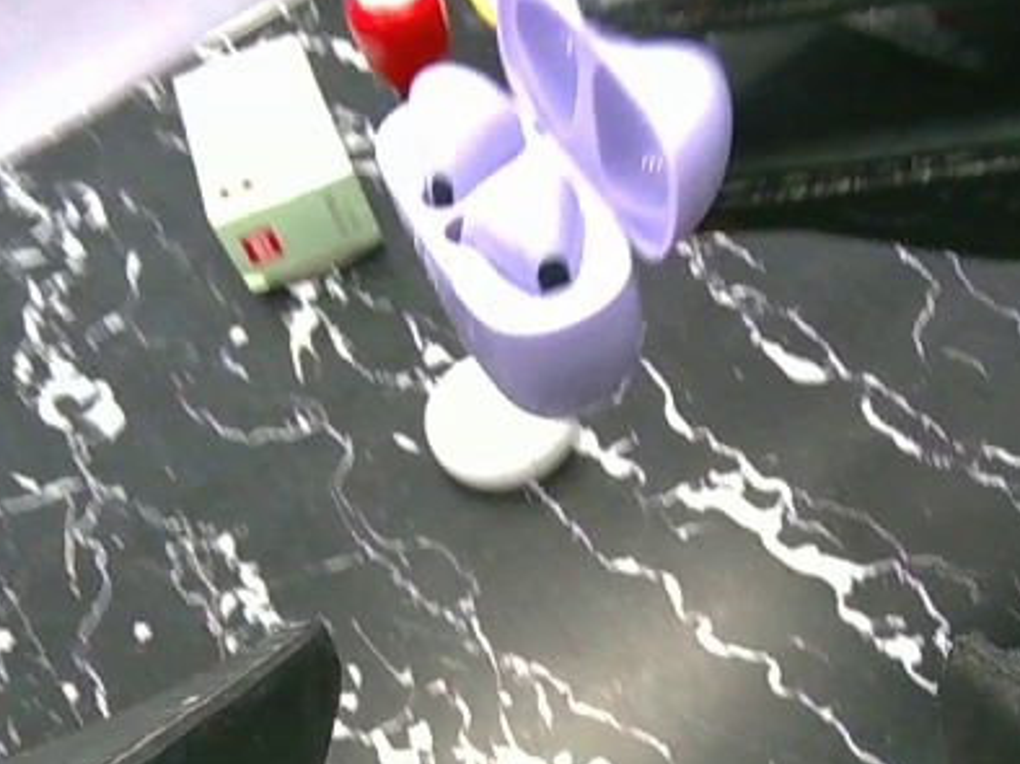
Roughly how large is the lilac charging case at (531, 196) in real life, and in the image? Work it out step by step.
True span ≈ 3.9 cm
Endpoints: (465, 342), (607, 31)
Span in pixels = √((607 − 465)² + (342 − 31)²) = 342 px
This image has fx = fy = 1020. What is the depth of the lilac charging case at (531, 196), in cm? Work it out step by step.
Depth = focal length × true span ÷ span in pixels = 1020 × 3.9 ÷ 342 = 11.6 cm
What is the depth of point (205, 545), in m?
0.332
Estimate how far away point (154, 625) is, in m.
0.318
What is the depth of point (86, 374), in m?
0.385
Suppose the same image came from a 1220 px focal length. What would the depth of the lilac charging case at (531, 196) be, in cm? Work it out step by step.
Depth = focal length × true span ÷ span in pixels = 1220 × 3.9 ÷ 342 = 13.9 cm
